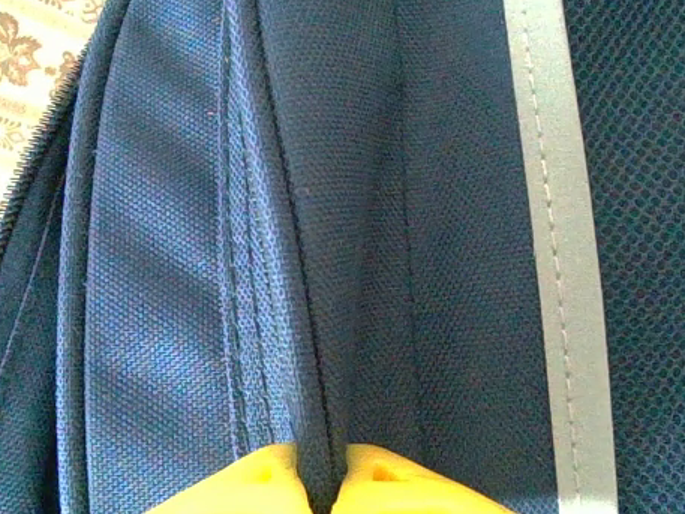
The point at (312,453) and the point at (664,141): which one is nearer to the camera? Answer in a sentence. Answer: Of the point at (664,141) and the point at (312,453), the one nearer the lens is the point at (312,453).
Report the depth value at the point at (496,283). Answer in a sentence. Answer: From the viewpoint of this photo, the point at (496,283) is 4.9 inches away.
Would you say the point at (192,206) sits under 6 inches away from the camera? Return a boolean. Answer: true
